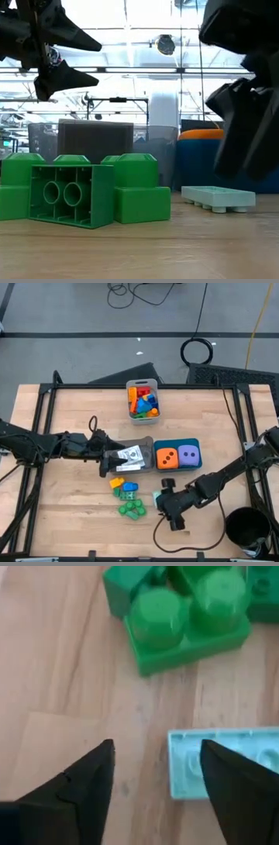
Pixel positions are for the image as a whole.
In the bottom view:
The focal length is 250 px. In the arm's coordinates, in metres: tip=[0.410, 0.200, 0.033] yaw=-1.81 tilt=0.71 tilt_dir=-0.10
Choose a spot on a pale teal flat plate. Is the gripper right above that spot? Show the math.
Pale teal flat plate: pixel (252, 745)
Spot straight below the gripper: (158, 757)
Offset right in the picture ≈ 0.048 m
Offset up in the picture ≈ 0.005 m
Picture right, in the arm's axes = (cos(yaw), sin(yaw)) = (cos(-1.81), sin(-1.81)) = (-0.237, -0.972)
Picture up, in the arm's axes = (-sin(yaw), cos(yaw)) = (0.972, -0.237)
Move = offset right × picture right + offset up × picture up = 0.048 × (-0.237, -0.972) + 0.005 × (0.972, -0.237) = (-0.007, -0.048) m
New position = tip + move = (0.410, 0.200) + (-0.007, -0.048) = (0.403, 0.152) m
Distance to move = √((-0.007)² + (-0.048)²) = 0.049 m
Lined up (within 0.02 m)? 0.049 ≥ 0.02, so no
